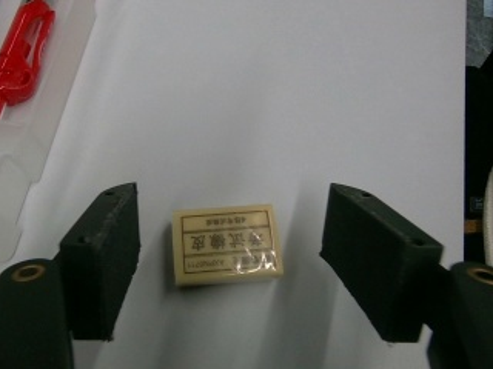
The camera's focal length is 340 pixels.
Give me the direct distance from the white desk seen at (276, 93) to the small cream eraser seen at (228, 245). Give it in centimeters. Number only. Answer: 7.2
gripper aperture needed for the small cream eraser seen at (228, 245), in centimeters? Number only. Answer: 2.3
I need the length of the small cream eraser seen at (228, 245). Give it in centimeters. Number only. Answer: 3.3
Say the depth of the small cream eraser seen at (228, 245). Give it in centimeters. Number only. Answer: 10.5
